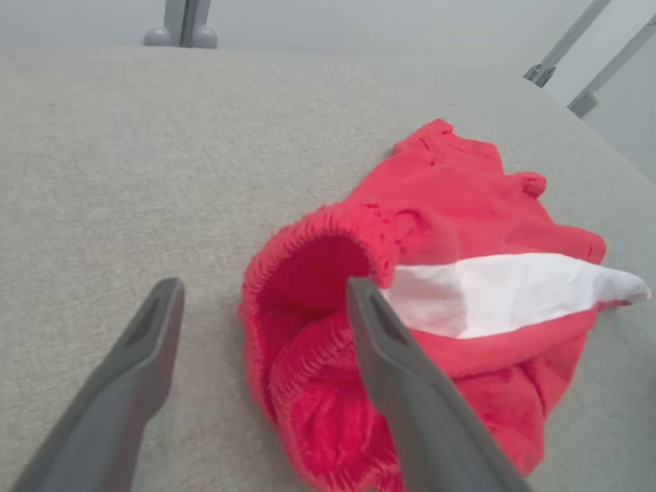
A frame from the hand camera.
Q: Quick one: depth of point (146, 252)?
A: Point (146, 252) sits about 18.8 centimetres away.
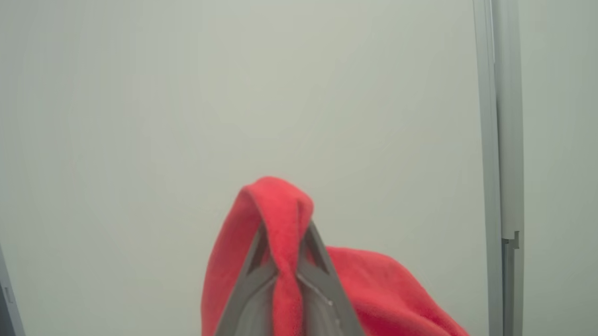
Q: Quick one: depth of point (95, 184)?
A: Point (95, 184) sits about 60.3 centimetres away.
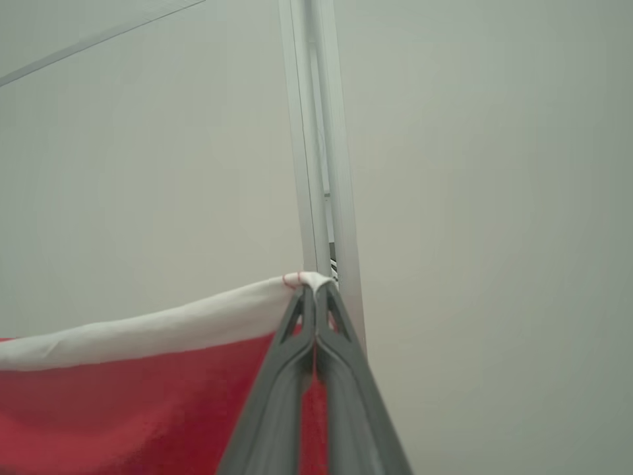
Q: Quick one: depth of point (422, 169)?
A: Point (422, 169) sits about 43.2 centimetres away.
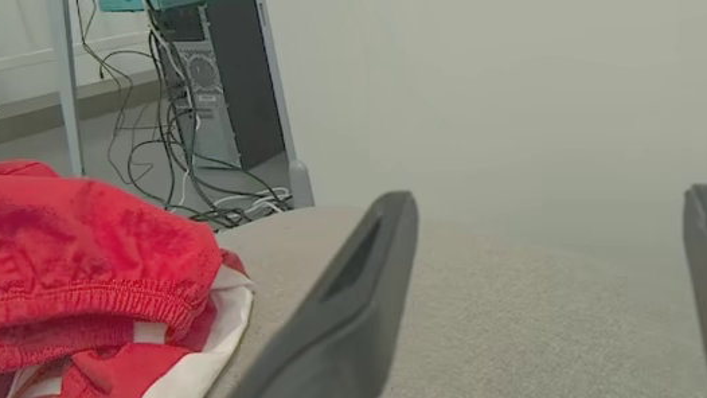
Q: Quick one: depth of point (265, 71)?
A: Point (265, 71) sits about 184.4 centimetres away.
